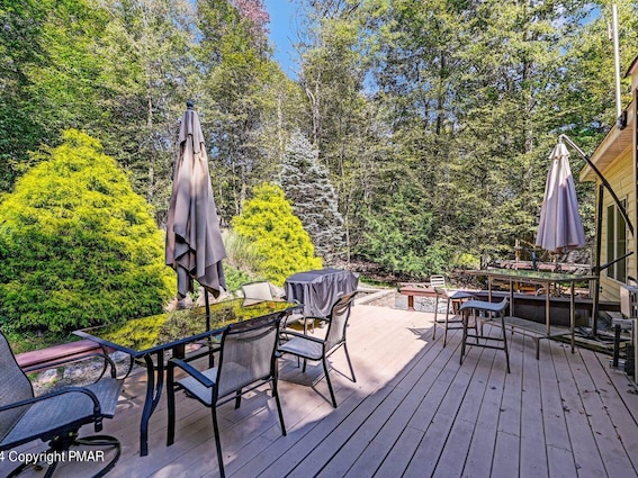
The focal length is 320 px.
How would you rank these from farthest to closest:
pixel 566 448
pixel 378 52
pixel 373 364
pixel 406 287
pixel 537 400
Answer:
pixel 378 52, pixel 406 287, pixel 373 364, pixel 537 400, pixel 566 448

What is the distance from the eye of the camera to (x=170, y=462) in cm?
193

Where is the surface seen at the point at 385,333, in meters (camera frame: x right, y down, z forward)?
(0.93, 1.32, 4.45)

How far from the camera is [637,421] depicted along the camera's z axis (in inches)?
90.5

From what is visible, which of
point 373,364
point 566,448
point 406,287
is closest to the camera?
point 566,448

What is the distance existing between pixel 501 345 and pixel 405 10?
43.1 feet

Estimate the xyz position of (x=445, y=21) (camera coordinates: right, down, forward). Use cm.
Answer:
(455, -782, 1145)

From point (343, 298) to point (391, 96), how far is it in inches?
478

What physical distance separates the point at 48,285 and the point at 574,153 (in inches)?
499

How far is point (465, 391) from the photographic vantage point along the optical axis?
279 centimetres

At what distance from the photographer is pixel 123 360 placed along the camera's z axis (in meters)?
3.61

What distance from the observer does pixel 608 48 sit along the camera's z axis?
9074 millimetres

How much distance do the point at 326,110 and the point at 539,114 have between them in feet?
24.3

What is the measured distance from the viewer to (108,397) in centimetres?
195

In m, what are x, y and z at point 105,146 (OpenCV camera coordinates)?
(-6.70, -2.89, 10.12)

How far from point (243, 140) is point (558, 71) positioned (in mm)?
11188

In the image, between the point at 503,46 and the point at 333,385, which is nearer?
the point at 333,385

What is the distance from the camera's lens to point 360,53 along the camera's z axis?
12.6 meters

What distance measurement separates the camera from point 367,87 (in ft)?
43.3

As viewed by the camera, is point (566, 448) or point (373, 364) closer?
point (566, 448)

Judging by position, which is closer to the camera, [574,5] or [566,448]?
[566,448]

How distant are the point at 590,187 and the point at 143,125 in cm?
1453

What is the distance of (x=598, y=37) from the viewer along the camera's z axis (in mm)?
8985
